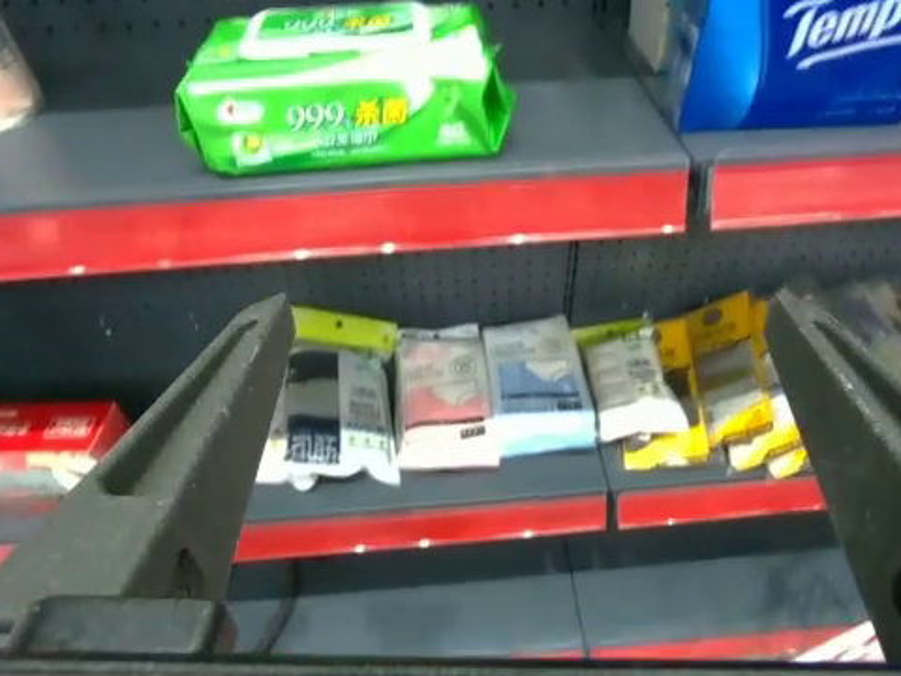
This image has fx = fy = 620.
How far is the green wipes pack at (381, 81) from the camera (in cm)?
35.8
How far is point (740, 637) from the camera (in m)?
0.997
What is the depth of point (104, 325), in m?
0.803
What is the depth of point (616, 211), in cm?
39.2
